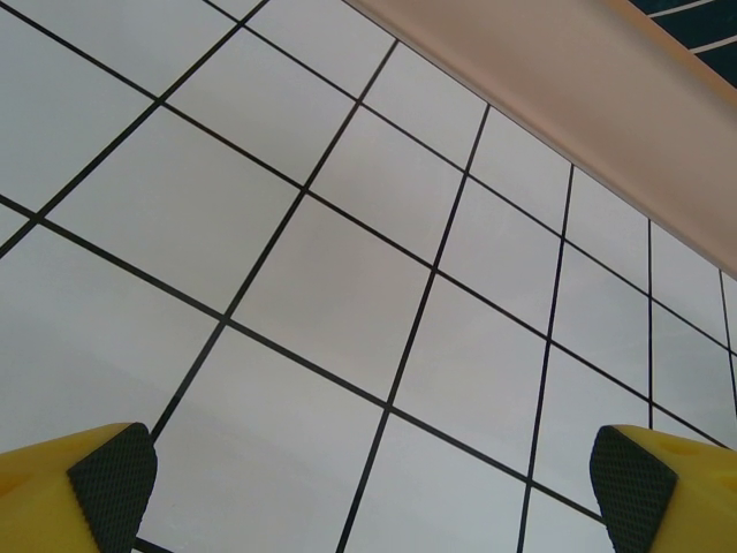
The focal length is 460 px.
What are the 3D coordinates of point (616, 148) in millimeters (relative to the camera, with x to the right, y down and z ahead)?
(246, -129, 444)

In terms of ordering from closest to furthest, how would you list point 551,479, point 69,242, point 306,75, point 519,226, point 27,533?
point 27,533 < point 69,242 < point 551,479 < point 306,75 < point 519,226

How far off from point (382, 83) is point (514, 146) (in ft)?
0.43

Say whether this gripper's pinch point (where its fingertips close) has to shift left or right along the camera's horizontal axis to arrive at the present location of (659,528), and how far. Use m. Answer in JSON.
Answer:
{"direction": "right", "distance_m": 0.046}

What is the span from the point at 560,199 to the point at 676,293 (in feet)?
0.47

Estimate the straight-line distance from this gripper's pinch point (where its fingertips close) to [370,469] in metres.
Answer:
0.15

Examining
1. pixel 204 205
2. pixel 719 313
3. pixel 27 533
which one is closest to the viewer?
pixel 27 533

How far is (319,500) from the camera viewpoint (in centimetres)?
21.6

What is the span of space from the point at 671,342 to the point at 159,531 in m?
0.40

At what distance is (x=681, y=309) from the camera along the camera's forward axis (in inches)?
16.06

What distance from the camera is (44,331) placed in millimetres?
198

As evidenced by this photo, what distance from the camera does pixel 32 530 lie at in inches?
2.48

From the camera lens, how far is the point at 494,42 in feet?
1.34

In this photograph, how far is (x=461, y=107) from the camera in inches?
15.53

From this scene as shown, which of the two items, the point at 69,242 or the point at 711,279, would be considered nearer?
the point at 69,242

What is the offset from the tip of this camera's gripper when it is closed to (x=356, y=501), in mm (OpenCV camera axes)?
(-6, 75, 129)

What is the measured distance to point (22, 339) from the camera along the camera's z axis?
193 millimetres

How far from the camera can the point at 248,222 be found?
0.26 metres

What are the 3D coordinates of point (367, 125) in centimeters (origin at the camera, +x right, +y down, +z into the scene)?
(0.1, -11.4, 33.7)

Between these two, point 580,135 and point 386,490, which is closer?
point 386,490

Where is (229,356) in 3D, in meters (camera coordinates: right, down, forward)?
(-0.068, 0.039, 0.227)

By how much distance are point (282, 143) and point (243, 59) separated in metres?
0.07

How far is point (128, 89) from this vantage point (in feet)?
0.87

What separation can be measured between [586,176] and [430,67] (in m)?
0.18

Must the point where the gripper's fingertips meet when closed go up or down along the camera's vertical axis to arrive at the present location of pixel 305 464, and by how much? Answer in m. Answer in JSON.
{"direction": "down", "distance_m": 0.056}
